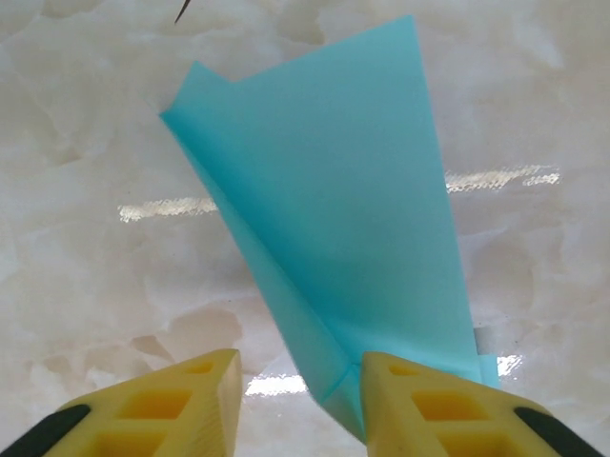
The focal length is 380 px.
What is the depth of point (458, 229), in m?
0.117
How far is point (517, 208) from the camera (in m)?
0.115
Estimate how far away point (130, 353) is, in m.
0.134
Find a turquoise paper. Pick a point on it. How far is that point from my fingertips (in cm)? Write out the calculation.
Where the fingertips would meet: at (302, 368), depth ~ 9.4 cm
Turquoise paper: at (315, 154), depth ~ 11.3 cm
Forward = object depth - fingertip depth = 11.3 - 9.4 = 1.9 cm
Right of the fingertips ~ 0.4 cm
Down from the fingertips ~ -5.8 cm
Straight-line distance = sqrt(forward**2 + right**2 + down**2) = sqrt(1.9**2 + 0.4**2 + (-5.8)**2) = 6.1 cm
